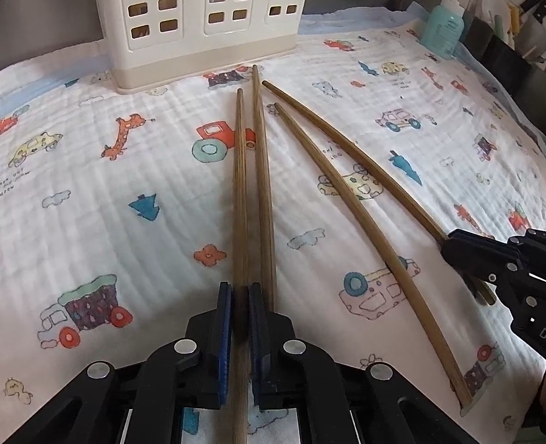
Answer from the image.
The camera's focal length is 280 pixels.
What is the true 3D distance from the spot at pixel (339,315) to the spot at pixel (129,326)? Tell me briefly.

It's about 99 mm.

Is the white cartoon-print cloth at (64,180) less than 70 mm from the camera?

No

What's the depth of the spot at pixel (168,332) in this frame? Tell me briefly.

112 mm, roughly.

In three-dimensional space, how far apart are the spot at pixel (124,303) and the white cartoon-print cloth at (64,180)? Tell me briefly.

~92 mm

The spot at pixel (226,437) and the spot at pixel (326,111): how much farther off is the second one? Tell me briefly.

By about 115 mm.

If I'm looking through this camera, how far away is the spot at pixel (339,315)? Tell me briefly.

About 129 mm.

What distance separates the spot at pixel (129,326) from the camera? Tell me briefly.

Depth: 109 mm.

Range to the spot at pixel (124,303)? Tell me briefly.

The depth is 114 mm.

